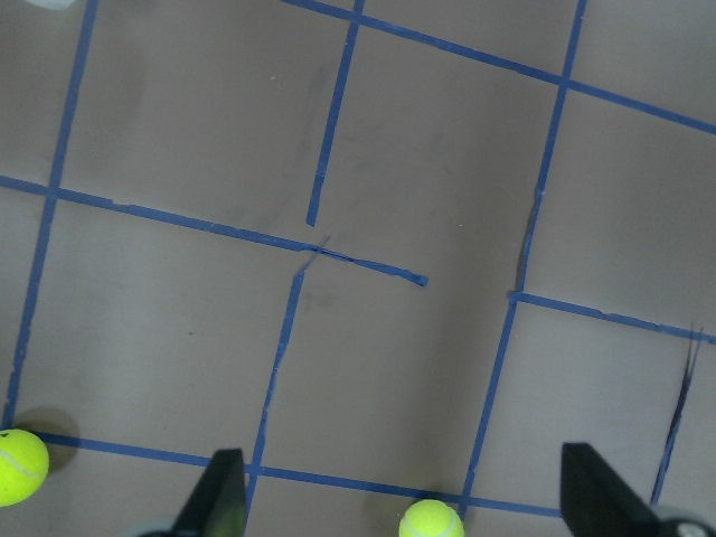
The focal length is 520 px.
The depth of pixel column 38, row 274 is 19.3 in.
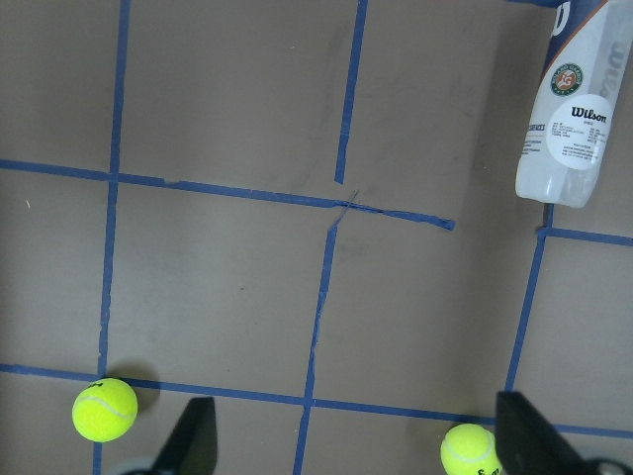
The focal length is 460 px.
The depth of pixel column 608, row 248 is 20.5 in.
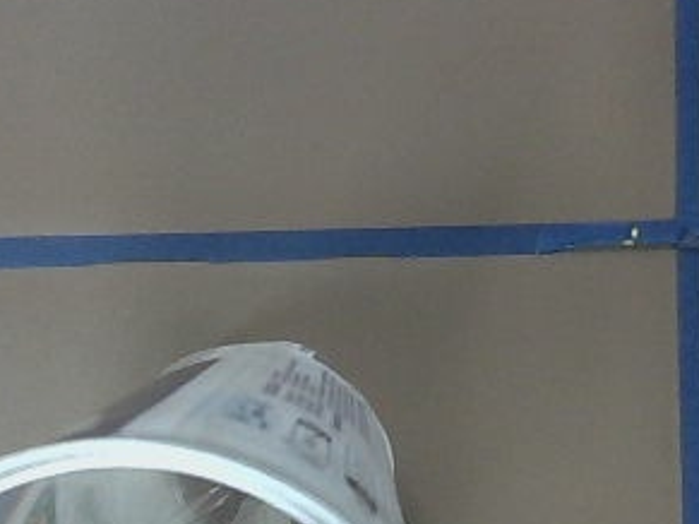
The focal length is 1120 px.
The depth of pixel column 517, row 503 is 13.9 in.
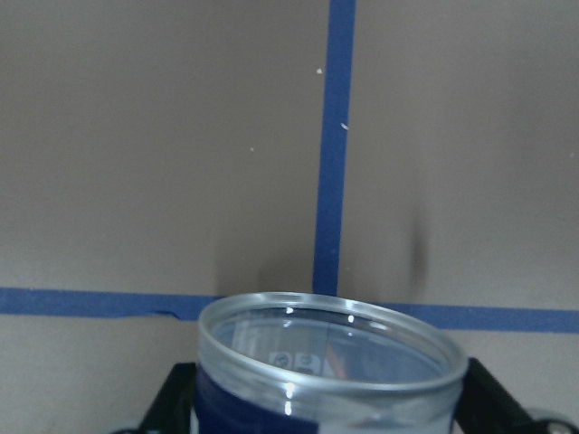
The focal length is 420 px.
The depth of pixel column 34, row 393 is 6.1 in.
